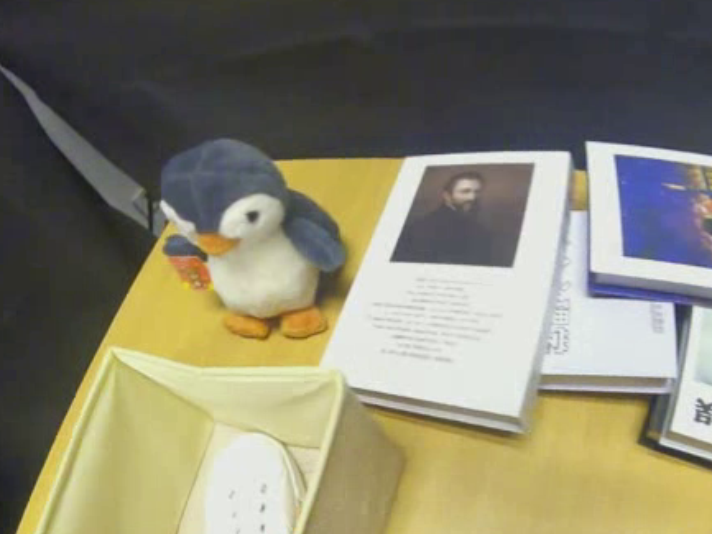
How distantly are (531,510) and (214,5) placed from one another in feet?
2.390

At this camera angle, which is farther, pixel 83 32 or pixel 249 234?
pixel 83 32

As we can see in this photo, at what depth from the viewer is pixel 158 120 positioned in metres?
0.854

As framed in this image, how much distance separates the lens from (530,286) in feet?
1.286

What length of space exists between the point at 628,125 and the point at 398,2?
0.961 ft

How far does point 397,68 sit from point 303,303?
356 millimetres

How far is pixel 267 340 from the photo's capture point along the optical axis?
55.9 cm

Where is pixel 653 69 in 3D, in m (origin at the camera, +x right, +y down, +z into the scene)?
(0.310, -0.264, 0.476)

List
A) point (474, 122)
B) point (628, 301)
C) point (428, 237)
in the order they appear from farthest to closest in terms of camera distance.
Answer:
point (474, 122) → point (428, 237) → point (628, 301)

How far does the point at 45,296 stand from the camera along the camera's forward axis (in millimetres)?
962

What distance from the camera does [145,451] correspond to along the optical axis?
398 millimetres

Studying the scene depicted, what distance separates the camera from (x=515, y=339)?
0.367 meters

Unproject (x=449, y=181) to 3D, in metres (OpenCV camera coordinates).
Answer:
(0.090, -0.098, 0.517)

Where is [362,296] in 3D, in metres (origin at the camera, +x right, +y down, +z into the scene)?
(0.006, 0.029, 0.463)

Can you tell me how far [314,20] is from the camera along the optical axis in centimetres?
59.8

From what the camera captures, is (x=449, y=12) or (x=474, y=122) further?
(x=474, y=122)

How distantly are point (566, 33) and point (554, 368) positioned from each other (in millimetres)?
403

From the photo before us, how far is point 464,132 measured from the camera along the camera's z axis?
0.669 meters

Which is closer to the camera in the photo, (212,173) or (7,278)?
(212,173)

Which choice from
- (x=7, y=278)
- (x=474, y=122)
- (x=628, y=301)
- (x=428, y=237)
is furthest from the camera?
(x=7, y=278)

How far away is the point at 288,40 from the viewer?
2.087 ft

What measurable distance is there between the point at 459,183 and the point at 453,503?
330 mm

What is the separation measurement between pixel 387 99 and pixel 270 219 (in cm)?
33.5
